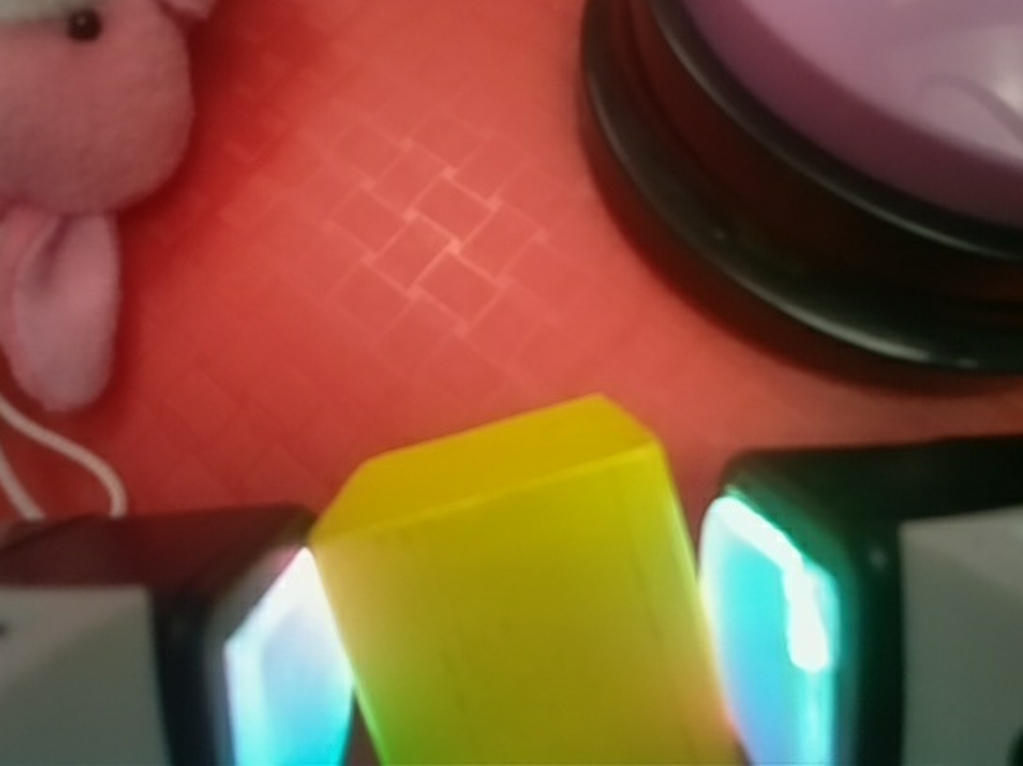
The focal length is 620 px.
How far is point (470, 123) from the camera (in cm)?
8.9
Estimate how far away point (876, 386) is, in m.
0.075
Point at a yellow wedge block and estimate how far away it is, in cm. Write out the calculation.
Location: (515, 606)
Edges: (352, 665), (693, 570)
Apparent span = √((693 − 352)² + (665 − 570)²) = 354 px
True span ≈ 2.7 cm
Depth = focal length × true span / apparent span = 620 × 2.7 / 354 = 4.7 cm
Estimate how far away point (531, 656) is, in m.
0.047
